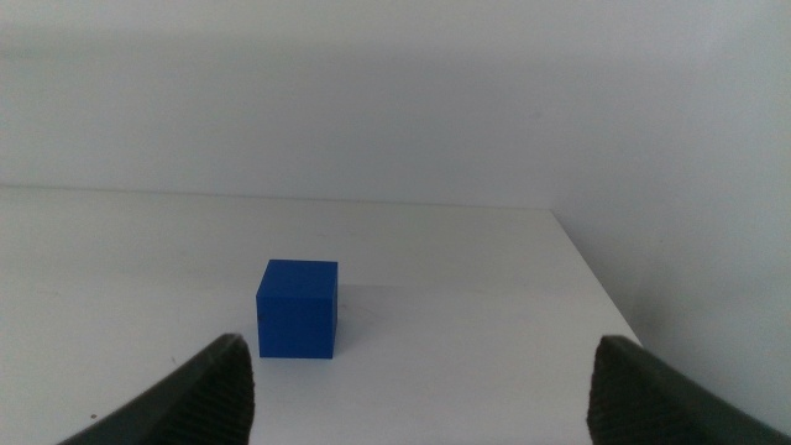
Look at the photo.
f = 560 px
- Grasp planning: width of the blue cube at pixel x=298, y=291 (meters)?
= 0.05
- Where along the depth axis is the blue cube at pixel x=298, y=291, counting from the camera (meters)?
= 0.38
